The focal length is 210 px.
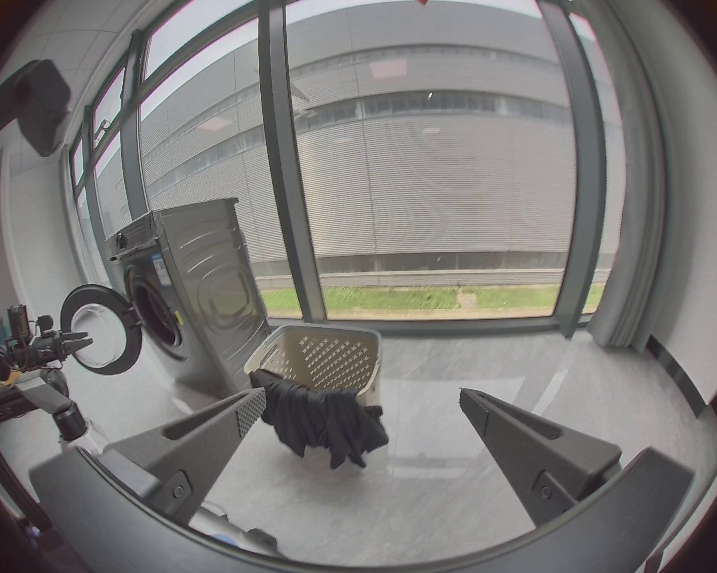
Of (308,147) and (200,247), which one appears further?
(308,147)

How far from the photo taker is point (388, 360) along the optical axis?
97.6 centimetres

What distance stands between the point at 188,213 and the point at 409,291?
1.03 m

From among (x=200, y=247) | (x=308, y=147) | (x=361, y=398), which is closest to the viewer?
(x=361, y=398)

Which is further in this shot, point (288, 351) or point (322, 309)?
point (322, 309)

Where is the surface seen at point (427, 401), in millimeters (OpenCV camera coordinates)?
(271, 455, 732)

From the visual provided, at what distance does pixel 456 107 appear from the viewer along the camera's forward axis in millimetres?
651

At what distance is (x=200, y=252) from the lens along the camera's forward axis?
2.017 ft

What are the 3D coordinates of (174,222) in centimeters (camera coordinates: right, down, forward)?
(-57.7, -20.1, 50.1)

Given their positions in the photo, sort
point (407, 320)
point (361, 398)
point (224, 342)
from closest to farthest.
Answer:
1. point (361, 398)
2. point (224, 342)
3. point (407, 320)

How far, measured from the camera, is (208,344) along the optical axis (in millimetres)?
629

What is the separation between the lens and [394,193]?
2.880 feet

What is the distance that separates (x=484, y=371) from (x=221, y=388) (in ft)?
3.76

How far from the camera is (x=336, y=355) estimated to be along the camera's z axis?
0.72 meters

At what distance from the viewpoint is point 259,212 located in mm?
1027

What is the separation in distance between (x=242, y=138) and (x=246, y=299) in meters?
0.86

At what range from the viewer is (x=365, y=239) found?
1003 mm

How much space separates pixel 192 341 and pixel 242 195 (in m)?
0.81

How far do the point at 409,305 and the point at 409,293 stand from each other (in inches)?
2.93

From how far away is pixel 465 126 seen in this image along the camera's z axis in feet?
2.24

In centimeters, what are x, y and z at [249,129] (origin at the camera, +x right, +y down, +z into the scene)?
(-56.9, -82.0, 84.5)

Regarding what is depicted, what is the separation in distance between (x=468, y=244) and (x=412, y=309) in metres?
0.45

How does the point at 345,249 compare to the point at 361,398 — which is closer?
the point at 361,398
